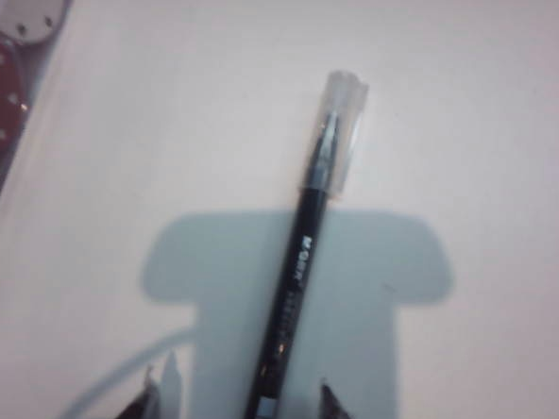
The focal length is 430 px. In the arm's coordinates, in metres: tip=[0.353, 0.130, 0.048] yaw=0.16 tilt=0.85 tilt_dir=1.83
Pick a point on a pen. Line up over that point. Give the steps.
Pen: at (344, 96)
Where the gripper would land: (248, 387)
Offset right in the image ≈ 0.026 m
Offset up in the image ≈ 0.083 m
Image right, in the arm's axes = (cos(yaw), sin(yaw)) = (cos(0.16), sin(0.16)) = (0.987, 0.159)
Image up, in the arm's axes = (-sin(yaw), cos(yaw)) = (-0.159, 0.987)
Move = offset right × image right + offset up × image up = 0.026 × (0.987, 0.159) + 0.083 × (-0.159, 0.987) = (0.012, 0.086) m
New position = tip + move = (0.353, 0.130) + (0.012, 0.086) = (0.365, 0.216) m
Distance to move = √(0.012² + 0.086²) = 0.087 m
Lined up before the move (within 0.02 m)? 0.087 ≥ 0.02, so no
